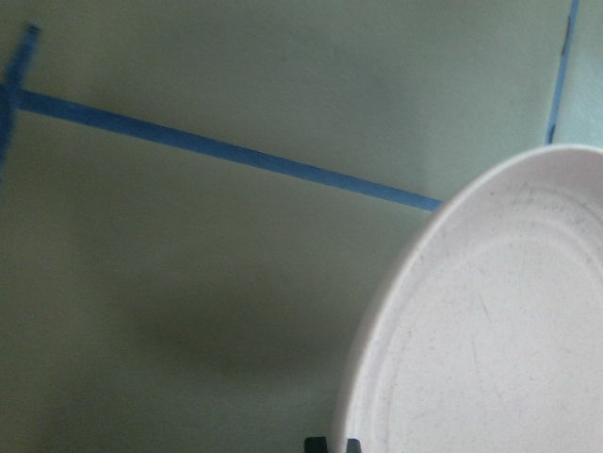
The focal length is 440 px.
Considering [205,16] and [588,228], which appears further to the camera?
[205,16]

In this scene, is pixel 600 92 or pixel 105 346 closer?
pixel 105 346

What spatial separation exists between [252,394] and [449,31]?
298mm

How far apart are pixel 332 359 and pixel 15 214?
209 millimetres

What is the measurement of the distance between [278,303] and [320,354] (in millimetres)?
50

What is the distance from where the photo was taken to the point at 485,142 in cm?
35.7

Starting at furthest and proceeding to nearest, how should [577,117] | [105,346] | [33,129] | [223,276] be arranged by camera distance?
1. [577,117]
2. [223,276]
3. [105,346]
4. [33,129]

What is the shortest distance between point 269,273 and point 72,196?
12.1cm

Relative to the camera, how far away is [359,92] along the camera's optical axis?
301 millimetres

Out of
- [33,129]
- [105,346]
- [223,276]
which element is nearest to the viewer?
[33,129]

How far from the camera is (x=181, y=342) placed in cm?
25.8

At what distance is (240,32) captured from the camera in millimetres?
262

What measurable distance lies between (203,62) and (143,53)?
0.033 meters

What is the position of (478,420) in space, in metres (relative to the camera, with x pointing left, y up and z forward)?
(-0.080, -0.087, 0.199)

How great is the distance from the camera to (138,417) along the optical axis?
9.84 inches

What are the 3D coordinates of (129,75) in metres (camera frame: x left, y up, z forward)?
(0.093, 0.083, 0.237)

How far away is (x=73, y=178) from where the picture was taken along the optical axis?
22.9 cm

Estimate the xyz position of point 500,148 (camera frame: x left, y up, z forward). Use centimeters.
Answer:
(-16.5, 6.7, 36.5)

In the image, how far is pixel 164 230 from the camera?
25.0 centimetres

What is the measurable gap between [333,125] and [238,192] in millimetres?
80

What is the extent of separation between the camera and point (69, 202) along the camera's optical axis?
229mm

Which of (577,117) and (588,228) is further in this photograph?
(577,117)

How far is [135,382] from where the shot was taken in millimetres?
248
